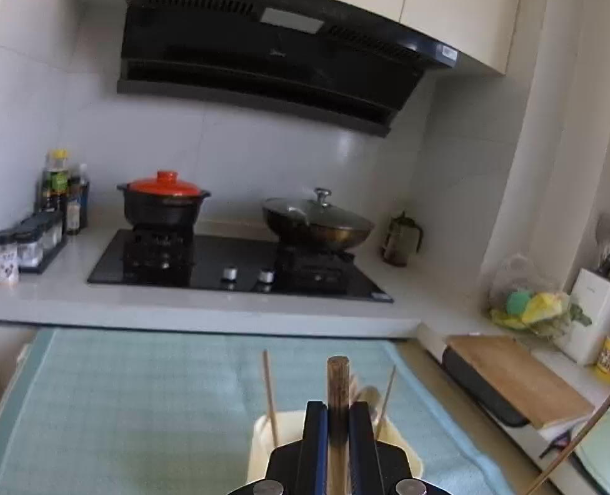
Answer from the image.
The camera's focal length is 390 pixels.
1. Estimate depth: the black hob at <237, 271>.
951 mm.
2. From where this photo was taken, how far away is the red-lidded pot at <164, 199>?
868 mm.
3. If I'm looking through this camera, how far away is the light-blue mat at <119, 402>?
503 mm.
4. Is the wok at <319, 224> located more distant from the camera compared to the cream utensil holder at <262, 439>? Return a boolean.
True
